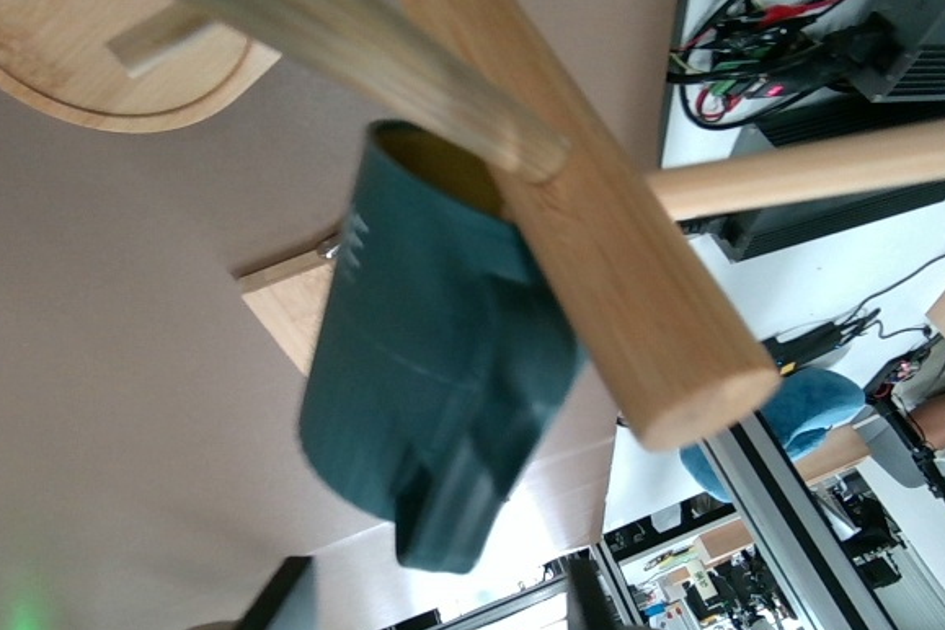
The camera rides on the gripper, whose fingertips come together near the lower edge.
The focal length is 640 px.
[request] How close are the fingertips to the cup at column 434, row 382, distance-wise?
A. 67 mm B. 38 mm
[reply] A
